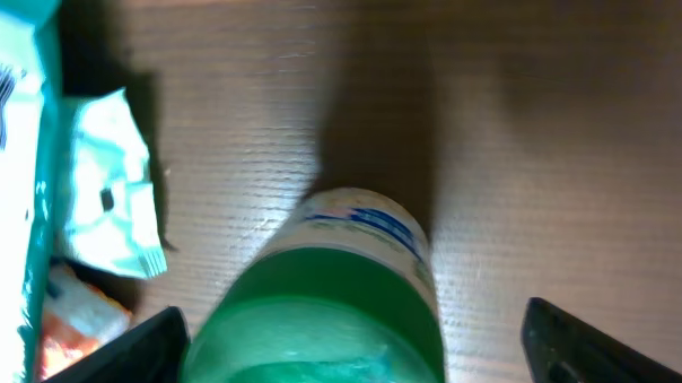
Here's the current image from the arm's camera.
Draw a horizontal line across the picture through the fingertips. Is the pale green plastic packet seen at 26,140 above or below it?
above
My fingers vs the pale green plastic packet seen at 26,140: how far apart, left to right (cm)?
left by 11.5
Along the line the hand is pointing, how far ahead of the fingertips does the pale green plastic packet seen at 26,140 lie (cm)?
5.4
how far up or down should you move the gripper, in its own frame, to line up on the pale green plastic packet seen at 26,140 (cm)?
up by 3.7
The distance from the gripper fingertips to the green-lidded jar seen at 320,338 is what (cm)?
2.1
